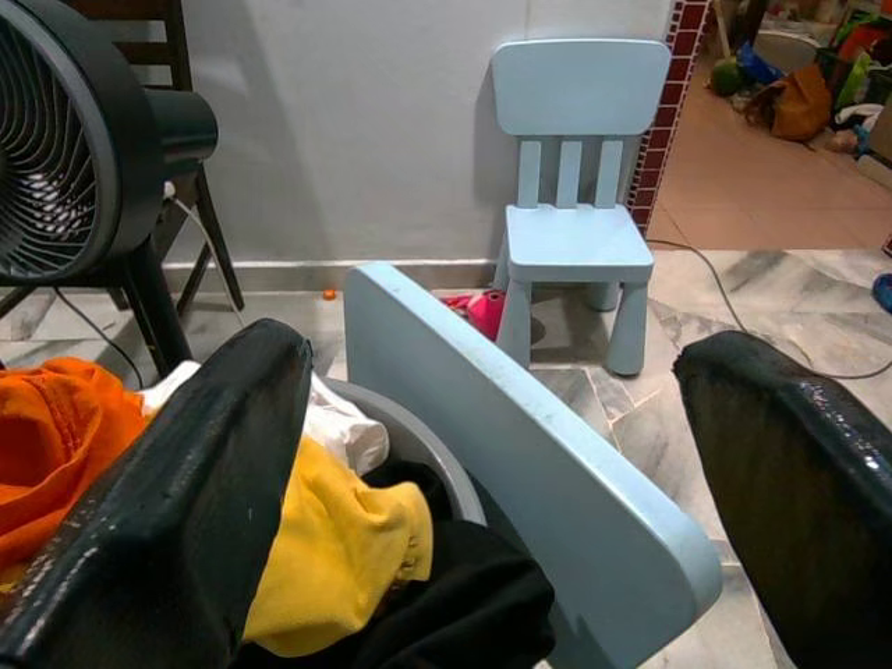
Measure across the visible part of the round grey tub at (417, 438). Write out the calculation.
Real span ≈ 3.1 cm
Endpoints: (399, 456), (428, 428)
Span in the image = √((428 - 399)² + (456 - 428)²) = 40 px
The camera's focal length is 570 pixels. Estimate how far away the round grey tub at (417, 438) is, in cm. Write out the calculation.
Depth = focal length × real span / span in the image = 570 × 3.1 / 40 = 44.2 cm
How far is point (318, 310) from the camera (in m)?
1.482
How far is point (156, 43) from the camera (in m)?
1.095
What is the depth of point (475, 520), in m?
0.373
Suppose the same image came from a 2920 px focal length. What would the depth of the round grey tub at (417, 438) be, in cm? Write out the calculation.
Depth = focal length × real span / span in the image = 2920 × 3.1 / 40 = 226.3 cm
